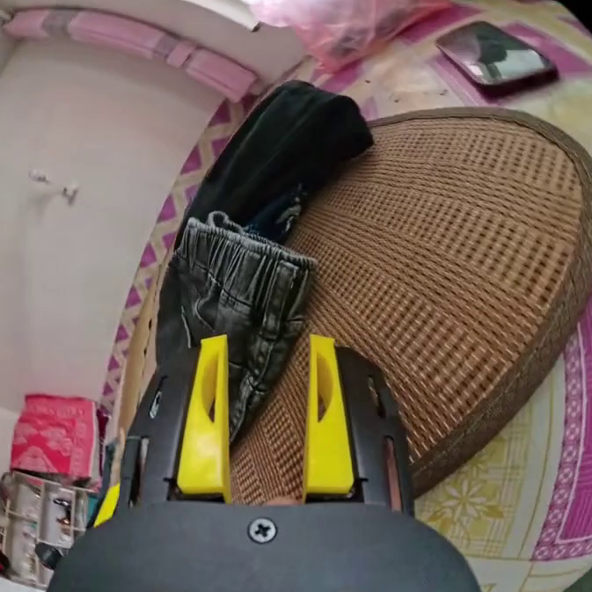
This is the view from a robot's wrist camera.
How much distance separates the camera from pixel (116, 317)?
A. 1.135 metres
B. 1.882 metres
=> B
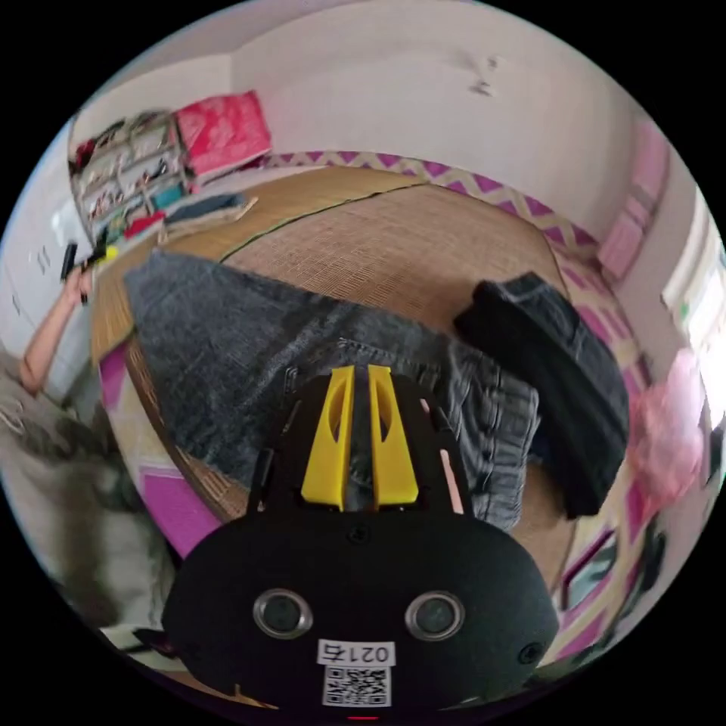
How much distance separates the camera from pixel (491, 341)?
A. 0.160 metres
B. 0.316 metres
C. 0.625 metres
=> B
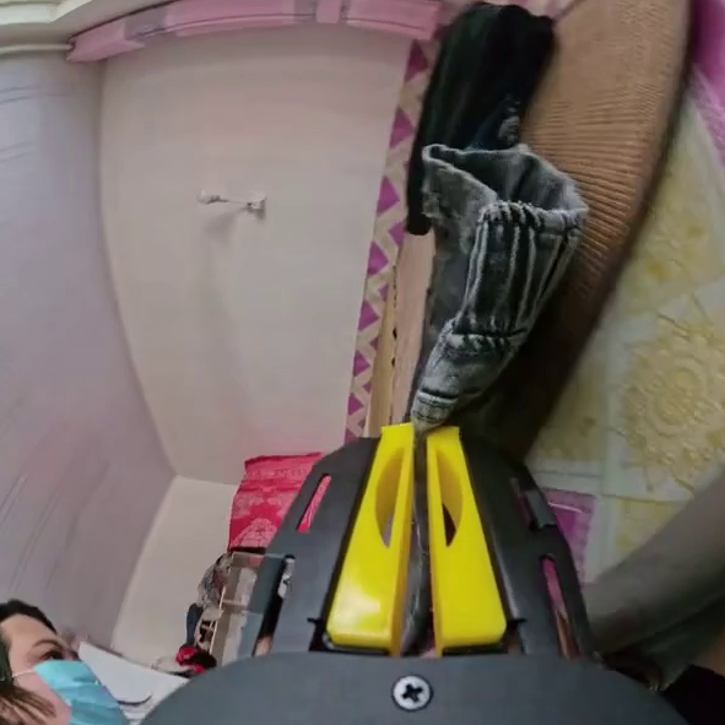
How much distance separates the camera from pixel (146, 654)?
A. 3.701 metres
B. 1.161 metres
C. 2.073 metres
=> C
